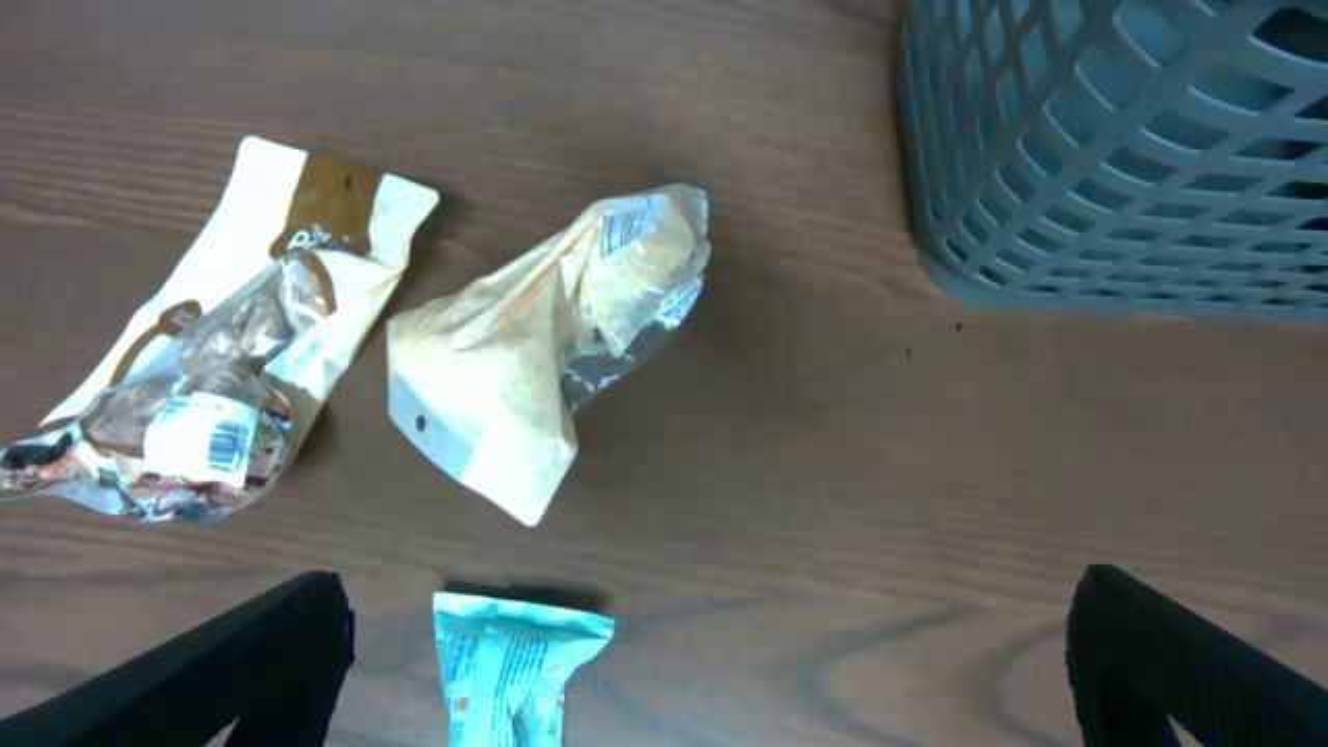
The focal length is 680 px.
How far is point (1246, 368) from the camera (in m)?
0.418
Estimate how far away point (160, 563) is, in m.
0.328
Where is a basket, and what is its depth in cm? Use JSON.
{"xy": [1117, 121], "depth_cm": 23.9}
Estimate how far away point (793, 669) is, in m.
0.339
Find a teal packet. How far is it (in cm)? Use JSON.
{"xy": [513, 644], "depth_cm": 29.3}
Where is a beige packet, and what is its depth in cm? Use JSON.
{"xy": [509, 349], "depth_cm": 31.6}
